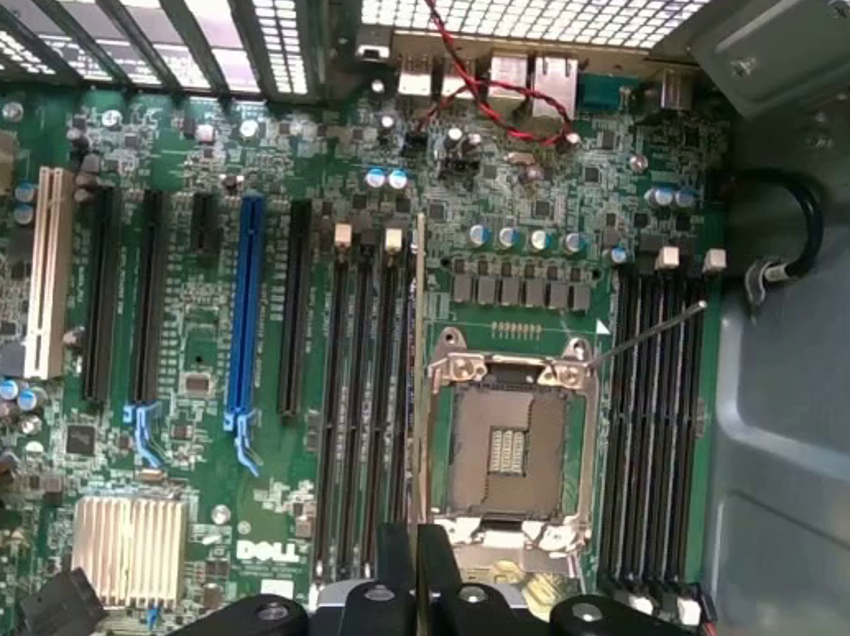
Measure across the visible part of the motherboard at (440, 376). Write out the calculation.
True size ≈ 30.6 cm
Edge pixels: (0, 388), (714, 369)
Apparent size = √((714 − 0)² + (388 − 369)²) = 714 px
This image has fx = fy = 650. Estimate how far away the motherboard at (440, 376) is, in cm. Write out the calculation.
Distance from the camera = focal length × true size / apparent size = 650 × 30.6 / 714 = 27.9 cm
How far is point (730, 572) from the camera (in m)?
0.267
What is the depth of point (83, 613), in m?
0.227
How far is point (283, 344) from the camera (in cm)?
27.2
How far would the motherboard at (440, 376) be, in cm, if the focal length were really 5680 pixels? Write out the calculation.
Distance from the camera = focal length × true size / apparent size = 5680 × 30.6 / 714 = 243.4 cm
